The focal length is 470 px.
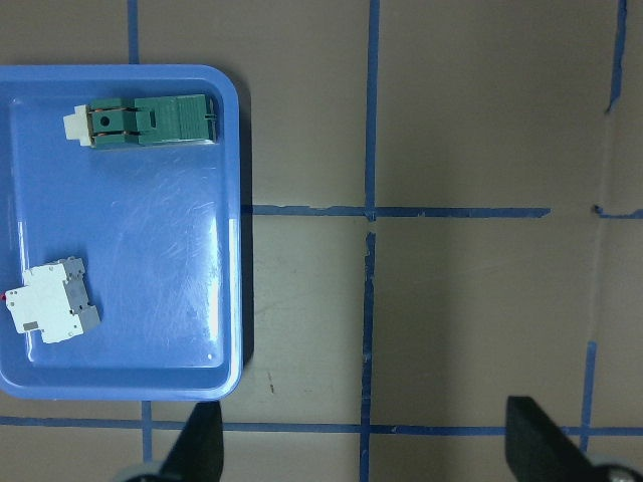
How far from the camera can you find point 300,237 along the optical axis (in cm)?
48.6

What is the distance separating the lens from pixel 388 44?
463 mm

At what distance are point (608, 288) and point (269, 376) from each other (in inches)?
14.61

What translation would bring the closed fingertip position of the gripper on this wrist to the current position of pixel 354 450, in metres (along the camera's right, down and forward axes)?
(0.021, 0.171, 0.353)

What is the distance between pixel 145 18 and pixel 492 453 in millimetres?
585

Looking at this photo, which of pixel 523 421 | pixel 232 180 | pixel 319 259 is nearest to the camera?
pixel 523 421

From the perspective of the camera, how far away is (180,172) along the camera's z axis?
478 millimetres

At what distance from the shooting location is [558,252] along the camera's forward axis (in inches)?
19.13

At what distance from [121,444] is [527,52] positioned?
1.957 ft

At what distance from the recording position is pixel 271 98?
1.543ft

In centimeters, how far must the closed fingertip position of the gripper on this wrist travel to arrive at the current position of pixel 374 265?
33.3

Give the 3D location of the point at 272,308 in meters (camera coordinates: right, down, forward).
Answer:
(-0.055, 0.070, 0.495)

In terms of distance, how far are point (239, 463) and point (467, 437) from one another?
0.253 m

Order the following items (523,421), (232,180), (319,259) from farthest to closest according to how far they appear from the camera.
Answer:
(319,259)
(232,180)
(523,421)

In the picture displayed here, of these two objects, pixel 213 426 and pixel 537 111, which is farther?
pixel 537 111

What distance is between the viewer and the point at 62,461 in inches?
20.41

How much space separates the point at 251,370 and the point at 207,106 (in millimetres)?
276

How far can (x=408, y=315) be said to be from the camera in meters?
0.495

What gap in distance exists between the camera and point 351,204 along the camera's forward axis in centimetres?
48.2

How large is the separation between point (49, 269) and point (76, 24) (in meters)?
0.246

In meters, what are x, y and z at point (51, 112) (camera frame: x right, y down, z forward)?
(-0.277, -0.133, 0.473)

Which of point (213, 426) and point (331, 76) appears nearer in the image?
point (213, 426)

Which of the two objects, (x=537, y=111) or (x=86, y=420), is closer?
(x=537, y=111)

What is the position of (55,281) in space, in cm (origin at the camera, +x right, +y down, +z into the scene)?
(-26.4, 3.8, 45.8)

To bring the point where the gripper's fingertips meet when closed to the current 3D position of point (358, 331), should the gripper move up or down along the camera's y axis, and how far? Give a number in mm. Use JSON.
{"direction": "down", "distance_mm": 38}

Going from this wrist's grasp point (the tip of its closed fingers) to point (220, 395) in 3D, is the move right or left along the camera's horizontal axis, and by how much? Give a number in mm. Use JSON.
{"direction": "left", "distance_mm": 118}

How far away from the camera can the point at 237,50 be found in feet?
1.526
